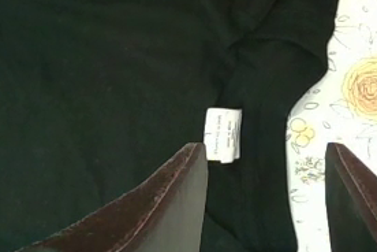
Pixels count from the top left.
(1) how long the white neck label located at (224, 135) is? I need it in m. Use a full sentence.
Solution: The true length of the white neck label located at (224, 135), not its pixel size, is 0.03m.
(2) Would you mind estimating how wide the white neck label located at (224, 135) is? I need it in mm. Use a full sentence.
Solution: From the image, the width of the white neck label located at (224, 135) is estimated at 21mm.
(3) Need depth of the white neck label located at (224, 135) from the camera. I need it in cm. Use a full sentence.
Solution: The white neck label located at (224, 135) appears at a camera distance of 32cm.
